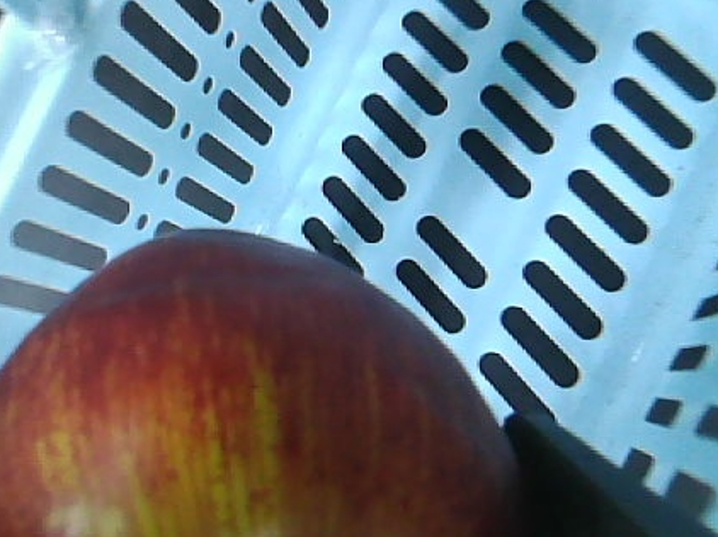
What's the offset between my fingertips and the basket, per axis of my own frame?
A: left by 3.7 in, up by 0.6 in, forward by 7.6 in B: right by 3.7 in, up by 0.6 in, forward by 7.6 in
B
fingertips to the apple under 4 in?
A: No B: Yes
B
